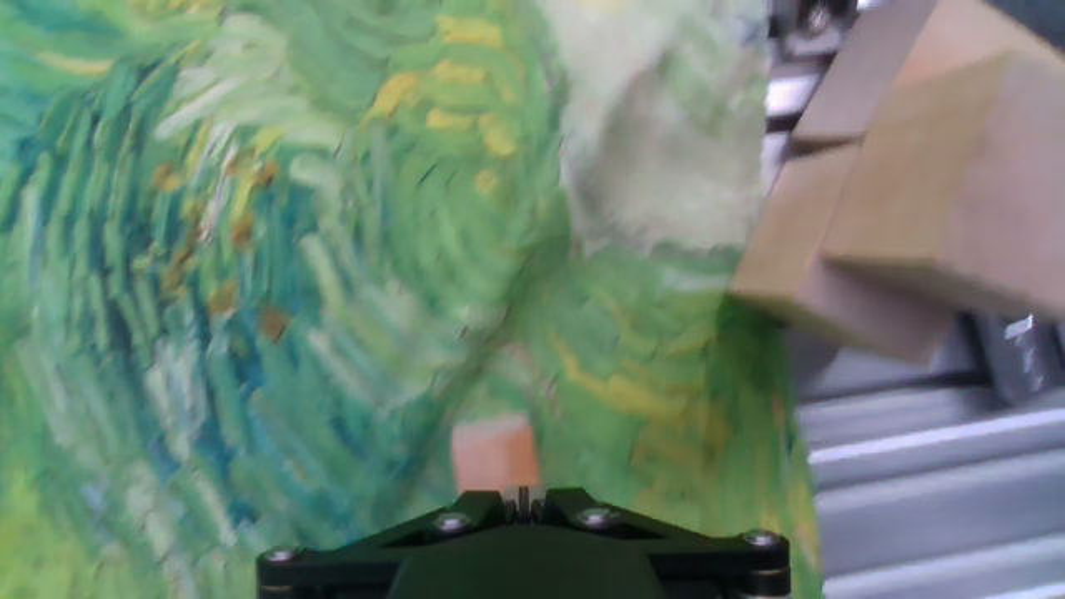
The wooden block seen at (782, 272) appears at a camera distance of 284 millimeters.
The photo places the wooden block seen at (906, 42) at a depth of 272 millimeters.
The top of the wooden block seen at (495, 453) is 30 millimeters above the tabletop.
